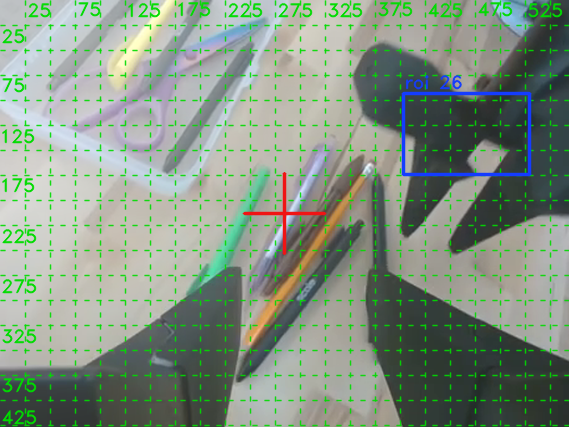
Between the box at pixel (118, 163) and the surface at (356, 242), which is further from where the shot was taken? The surface at (356, 242).
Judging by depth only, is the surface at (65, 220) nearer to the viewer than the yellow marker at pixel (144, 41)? Yep.
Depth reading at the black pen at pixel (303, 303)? 289 mm.
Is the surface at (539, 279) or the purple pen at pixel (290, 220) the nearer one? The purple pen at pixel (290, 220).
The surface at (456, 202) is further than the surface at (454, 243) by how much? 80 mm.
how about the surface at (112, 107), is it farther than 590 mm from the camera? Nope.
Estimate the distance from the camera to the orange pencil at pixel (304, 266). 300 mm.
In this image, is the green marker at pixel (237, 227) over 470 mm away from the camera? Nope.
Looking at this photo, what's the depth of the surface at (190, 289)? 275 mm.
